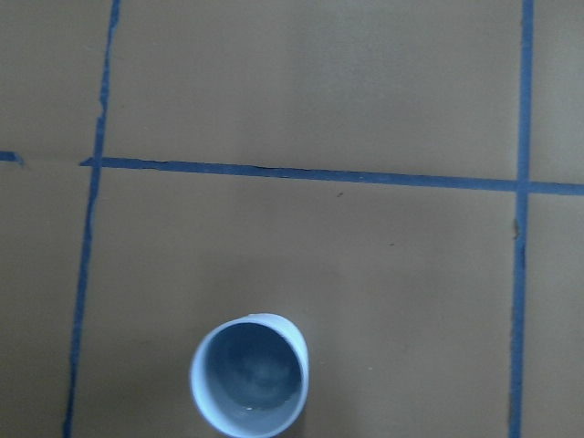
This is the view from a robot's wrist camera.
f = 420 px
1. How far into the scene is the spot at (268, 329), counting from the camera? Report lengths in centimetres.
38.3 cm
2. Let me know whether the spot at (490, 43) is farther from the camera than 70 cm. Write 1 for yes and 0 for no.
0
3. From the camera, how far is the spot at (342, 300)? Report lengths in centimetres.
38.5 cm
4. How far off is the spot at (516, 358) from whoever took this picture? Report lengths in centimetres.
36.4 cm
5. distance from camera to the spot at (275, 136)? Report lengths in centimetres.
40.6 cm
